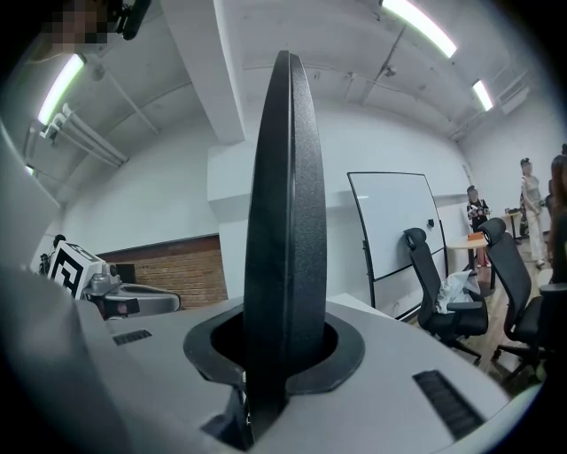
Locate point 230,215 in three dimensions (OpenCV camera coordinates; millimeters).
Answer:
(-321, -68, 792)

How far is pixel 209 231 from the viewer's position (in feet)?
2.765

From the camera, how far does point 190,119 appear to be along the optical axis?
3.197 feet

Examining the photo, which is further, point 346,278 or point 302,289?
point 346,278

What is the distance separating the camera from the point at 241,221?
809 millimetres

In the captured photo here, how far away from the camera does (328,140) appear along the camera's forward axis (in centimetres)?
89.3

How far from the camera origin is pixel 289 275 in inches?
2.43

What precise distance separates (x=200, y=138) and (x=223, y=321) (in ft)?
4.588

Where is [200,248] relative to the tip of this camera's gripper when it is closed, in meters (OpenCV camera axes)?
(-0.542, 0.093, 0.702)

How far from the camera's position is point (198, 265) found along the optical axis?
79.5 centimetres

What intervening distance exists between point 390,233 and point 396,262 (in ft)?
0.657

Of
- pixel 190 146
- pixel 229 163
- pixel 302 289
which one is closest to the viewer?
pixel 302 289

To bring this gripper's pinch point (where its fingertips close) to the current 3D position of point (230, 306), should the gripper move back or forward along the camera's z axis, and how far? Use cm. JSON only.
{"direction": "back", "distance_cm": 2.8}

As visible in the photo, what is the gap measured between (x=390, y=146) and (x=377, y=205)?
35.75 inches

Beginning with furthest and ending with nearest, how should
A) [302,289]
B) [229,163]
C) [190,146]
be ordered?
[190,146], [229,163], [302,289]

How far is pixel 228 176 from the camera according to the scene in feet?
2.229

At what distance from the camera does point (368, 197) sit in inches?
26.82

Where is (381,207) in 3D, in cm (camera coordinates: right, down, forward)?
(59.2, -12.0, 69.7)

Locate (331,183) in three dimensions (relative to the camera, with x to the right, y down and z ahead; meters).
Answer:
(0.333, -0.299, 0.858)

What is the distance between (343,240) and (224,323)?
3.311 feet

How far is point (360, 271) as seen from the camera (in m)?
0.958

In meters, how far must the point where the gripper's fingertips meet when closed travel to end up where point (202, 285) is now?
0.927

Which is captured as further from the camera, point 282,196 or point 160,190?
point 160,190

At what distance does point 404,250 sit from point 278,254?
1072 mm

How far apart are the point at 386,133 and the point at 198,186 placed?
1873mm

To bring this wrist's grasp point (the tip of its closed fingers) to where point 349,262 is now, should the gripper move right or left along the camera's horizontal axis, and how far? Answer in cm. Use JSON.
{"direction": "right", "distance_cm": 51.5}

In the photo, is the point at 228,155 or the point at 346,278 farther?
the point at 346,278
